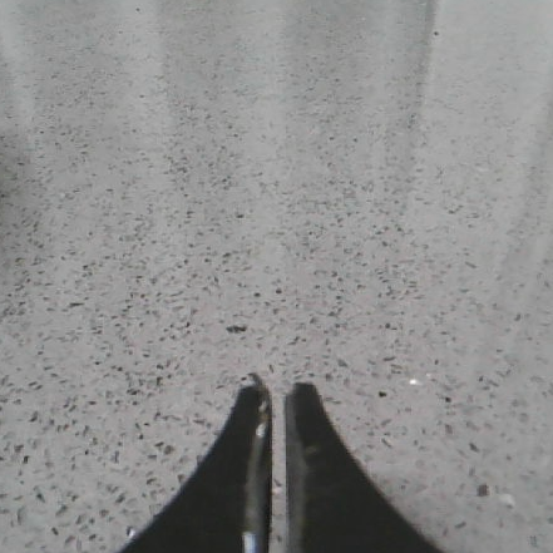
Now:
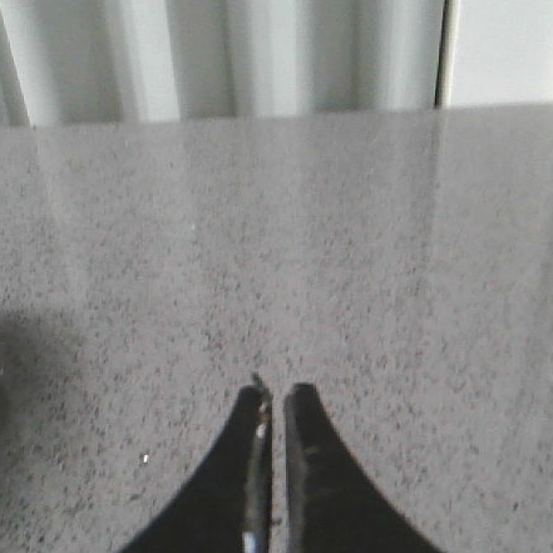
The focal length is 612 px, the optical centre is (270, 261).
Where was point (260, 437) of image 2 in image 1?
on the gripper
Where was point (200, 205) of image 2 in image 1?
[168, 44]
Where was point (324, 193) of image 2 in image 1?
[309, 37]
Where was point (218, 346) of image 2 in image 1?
[183, 169]
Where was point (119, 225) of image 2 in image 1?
[75, 59]
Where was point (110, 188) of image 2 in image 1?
[67, 28]
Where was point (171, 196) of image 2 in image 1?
[136, 36]
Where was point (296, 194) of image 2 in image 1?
[278, 37]
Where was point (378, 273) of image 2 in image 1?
[367, 107]
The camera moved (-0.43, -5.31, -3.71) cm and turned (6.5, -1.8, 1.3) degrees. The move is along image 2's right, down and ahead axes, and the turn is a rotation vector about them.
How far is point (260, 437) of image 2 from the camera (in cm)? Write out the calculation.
Same point in image 1: it moves with the camera, so can't triangulate
Depth ≈ 9.2 cm
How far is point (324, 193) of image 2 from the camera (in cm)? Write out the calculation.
Same point in image 1: (309, 37)
Lens distortion: small
Corrected for the turn = (309, 37) rotated by (-6.5, 1.8, -1.3) degrees = (323, 111)
Shift in y = 111 − 193 = -82 px
Pixels from centre = 111 − 261 = -150 px
Depth = (focal length × move down − pixels from centre × move ahead) / shift = (612 × (-5.31) − (-150) × (-3.71)) / (-82) = (-3249.72 − 556.5) / (-82) = -3806.22 / (-82) = 46.4 cm
